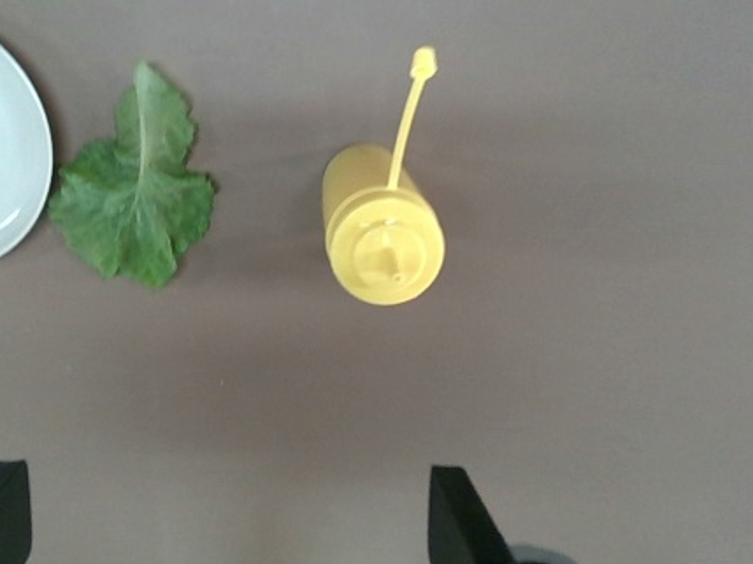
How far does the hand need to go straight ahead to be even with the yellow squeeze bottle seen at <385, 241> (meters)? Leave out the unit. 0.201
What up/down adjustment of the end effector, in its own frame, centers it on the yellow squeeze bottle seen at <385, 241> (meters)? 0.033 up
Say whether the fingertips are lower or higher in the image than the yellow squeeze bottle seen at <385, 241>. lower
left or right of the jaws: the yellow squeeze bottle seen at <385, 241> right
